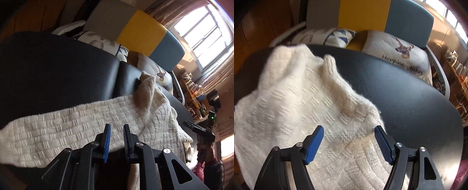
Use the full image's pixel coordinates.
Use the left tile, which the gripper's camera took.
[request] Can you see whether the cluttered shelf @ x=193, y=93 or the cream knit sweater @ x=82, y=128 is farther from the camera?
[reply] The cluttered shelf
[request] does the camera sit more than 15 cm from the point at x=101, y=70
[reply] Yes
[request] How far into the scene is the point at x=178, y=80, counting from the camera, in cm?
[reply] 126.3 cm
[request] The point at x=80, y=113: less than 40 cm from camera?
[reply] Yes
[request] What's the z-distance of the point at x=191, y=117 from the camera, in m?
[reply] 0.624 m
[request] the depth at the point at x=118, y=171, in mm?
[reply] 167 mm
